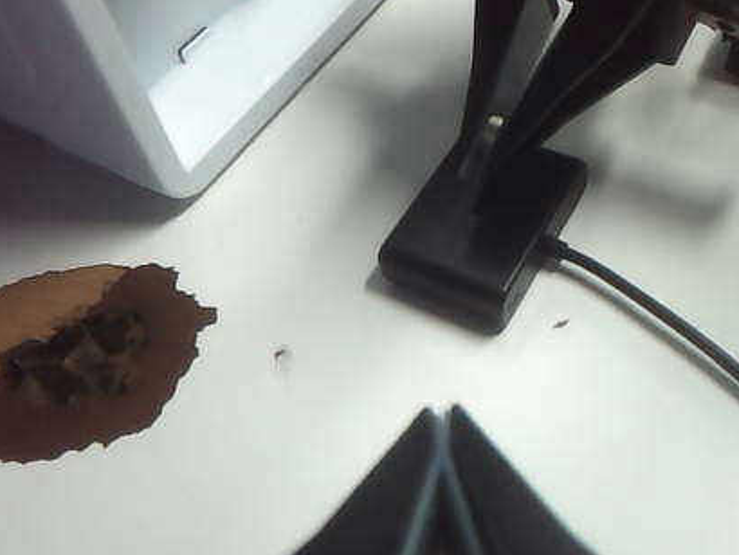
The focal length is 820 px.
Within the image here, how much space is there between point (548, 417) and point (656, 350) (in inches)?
1.68

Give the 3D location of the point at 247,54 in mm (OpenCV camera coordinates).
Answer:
(-54, -99, 366)

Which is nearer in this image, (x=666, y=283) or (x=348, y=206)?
(x=666, y=283)

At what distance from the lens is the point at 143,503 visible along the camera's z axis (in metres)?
0.276

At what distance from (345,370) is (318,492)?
0.043 meters

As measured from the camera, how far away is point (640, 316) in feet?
0.893

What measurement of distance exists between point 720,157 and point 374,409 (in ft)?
0.541

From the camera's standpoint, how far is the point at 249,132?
0.354 m

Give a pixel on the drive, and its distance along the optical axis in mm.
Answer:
(467, 236), 281 mm

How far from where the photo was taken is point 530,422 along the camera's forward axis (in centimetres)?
26.1

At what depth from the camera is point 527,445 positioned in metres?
0.257

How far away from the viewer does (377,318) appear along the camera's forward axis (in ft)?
0.971

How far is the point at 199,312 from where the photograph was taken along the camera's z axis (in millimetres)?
315

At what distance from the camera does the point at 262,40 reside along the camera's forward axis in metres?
0.370

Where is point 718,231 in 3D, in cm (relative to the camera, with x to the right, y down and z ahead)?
(12.6, -1.6, 28.7)

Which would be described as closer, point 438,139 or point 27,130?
point 438,139

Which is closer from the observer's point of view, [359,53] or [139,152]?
[139,152]
